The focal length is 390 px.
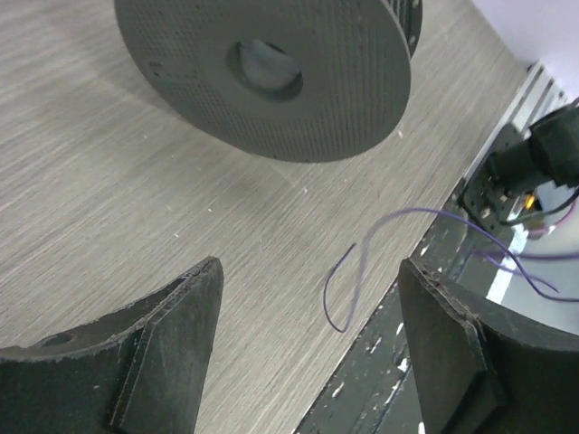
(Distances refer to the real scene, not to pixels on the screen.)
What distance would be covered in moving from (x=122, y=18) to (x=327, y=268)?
0.814ft

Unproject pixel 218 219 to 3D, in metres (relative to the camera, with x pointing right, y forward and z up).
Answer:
(-0.058, 0.333, -0.002)

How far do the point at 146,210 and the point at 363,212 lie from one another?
206 millimetres

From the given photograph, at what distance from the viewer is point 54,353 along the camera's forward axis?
6.5cm

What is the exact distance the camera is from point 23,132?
0.291 m

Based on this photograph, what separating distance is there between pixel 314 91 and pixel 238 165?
11.5cm

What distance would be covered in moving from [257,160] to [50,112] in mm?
161

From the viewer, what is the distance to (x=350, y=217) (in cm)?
39.1

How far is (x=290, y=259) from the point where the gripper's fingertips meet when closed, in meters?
0.202

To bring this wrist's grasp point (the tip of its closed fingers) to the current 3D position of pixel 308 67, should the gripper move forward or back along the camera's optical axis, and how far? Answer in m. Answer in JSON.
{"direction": "forward", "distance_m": 0.101}

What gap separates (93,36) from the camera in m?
0.333

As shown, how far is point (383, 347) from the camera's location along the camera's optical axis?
362 millimetres

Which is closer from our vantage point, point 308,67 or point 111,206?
point 308,67

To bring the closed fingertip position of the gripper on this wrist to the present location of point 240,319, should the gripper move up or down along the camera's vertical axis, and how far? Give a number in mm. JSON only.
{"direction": "down", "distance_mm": 63}

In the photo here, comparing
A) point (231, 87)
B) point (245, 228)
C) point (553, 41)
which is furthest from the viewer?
point (553, 41)

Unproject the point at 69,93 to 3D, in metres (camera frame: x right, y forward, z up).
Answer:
(-0.167, 0.312, 0.094)

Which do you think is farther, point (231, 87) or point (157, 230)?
point (157, 230)

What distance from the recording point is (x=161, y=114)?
13.34 inches

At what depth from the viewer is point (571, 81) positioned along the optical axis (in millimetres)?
646

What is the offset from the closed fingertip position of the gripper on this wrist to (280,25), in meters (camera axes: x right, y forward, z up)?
(-0.015, 0.080, 0.130)

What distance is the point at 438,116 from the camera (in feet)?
1.633

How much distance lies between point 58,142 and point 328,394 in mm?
288

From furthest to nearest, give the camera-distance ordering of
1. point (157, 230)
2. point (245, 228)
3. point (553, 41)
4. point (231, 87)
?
1. point (553, 41)
2. point (245, 228)
3. point (157, 230)
4. point (231, 87)

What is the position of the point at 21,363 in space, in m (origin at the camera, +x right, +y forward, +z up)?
(-0.031, 0.048, -0.017)

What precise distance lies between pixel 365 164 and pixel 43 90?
0.291 meters

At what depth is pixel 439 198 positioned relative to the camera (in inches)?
17.90

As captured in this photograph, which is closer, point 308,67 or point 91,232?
point 308,67
